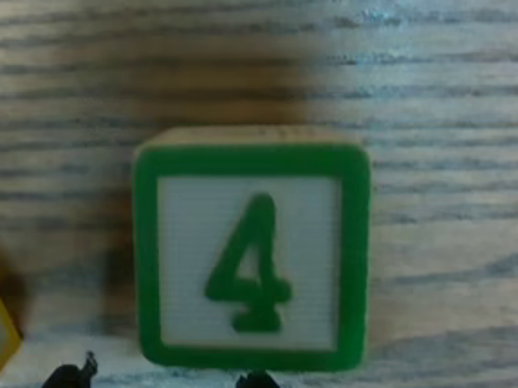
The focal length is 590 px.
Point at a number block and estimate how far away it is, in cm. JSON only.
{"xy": [251, 194], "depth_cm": 7.2}
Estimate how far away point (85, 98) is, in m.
0.104
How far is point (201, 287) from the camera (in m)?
0.075
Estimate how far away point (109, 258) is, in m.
0.108
